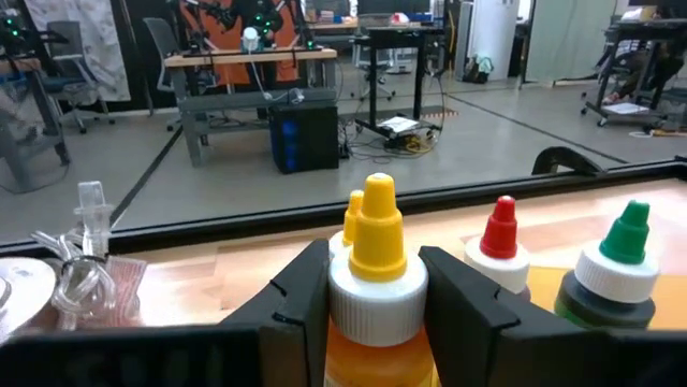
Could you estimate how far the yellow-capped bottle at (375,281) is from the camera?

0.09 m.

Tell me by how much the surface at (618,125) is farther from the camera than the surface at (338,216).

3.02 m.

From the camera's point of view, how much farther is the surface at (342,31) than the surface at (465,154)?

1.69 m.

What's the camera's distance to the surface at (198,167)?

2.80 m.

Could you work out the distance between the surface at (618,125) and the yellow-capped bottle at (375,281)?

4.30 m.

Could you tell me how far apart the surface at (338,216) and the surface at (342,31) really are?

4.73 m.

What depth does the camera see the surface at (526,45) at?

5.02 m.

what depth is the surface at (592,52) at

4.60 m.

